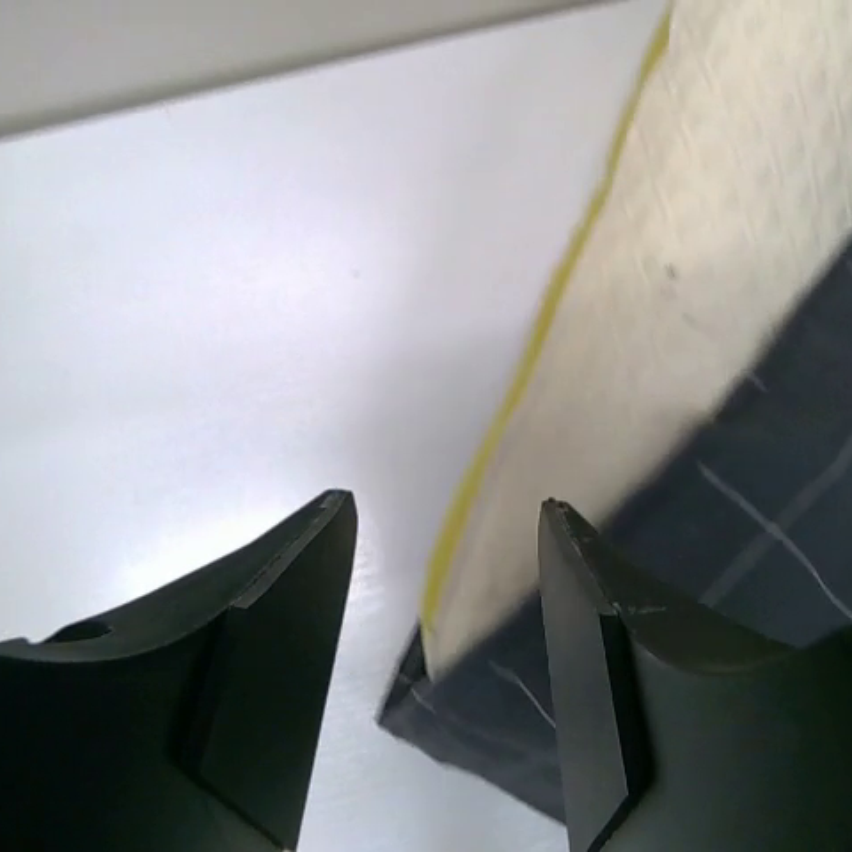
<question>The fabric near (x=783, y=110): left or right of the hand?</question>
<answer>right</answer>
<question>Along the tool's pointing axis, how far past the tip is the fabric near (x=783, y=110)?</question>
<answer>approx. 0.261 m</answer>
